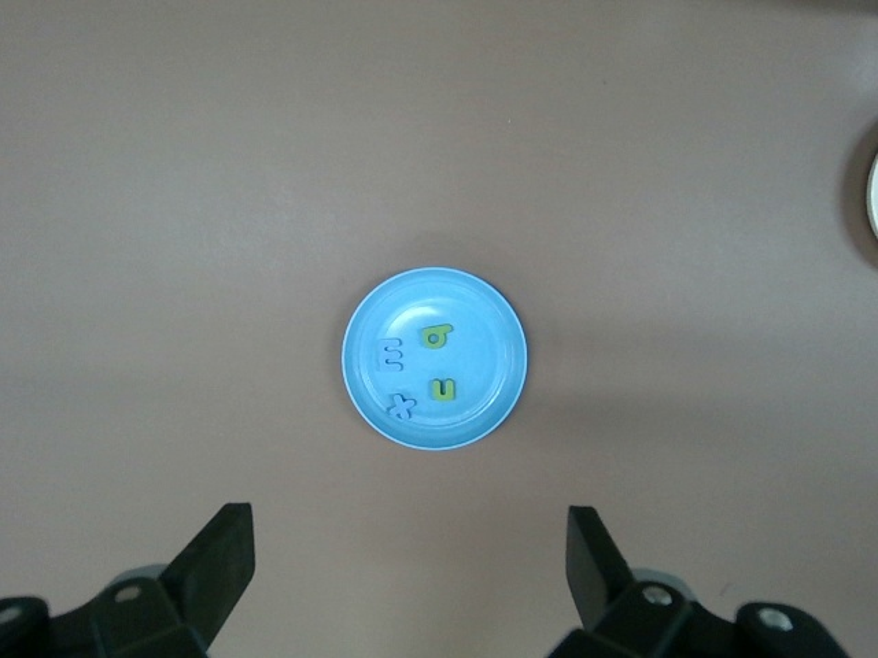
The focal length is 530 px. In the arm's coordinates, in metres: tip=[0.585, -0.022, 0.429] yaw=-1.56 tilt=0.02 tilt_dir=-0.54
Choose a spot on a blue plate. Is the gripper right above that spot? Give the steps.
Blue plate: at (434, 350)
Spot straight below the gripper: (430, 363)
Offset right in the image ≈ 0.004 m
Offset up in the image ≈ 0.015 m
Image right, in the arm's axes = (cos(yaw), sin(yaw)) = (cos(-1.56), sin(-1.56)) = (0.011, -1.000)
Image up, in the arm's axes = (-sin(yaw), cos(yaw)) = (1.000, 0.011)
Move = offset right × image right + offset up × image up = 0.004 × (0.011, -1.000) + 0.015 × (1.000, 0.011) = (0.015, -0.004) m
New position = tip + move = (0.585, -0.022) + (0.015, -0.004) = (0.600, -0.026) m
Distance to move = √(0.015² + (-0.004)²) = 0.016 m
Lined up (within 0.02 m)? 0.016 < 0.02, so yes
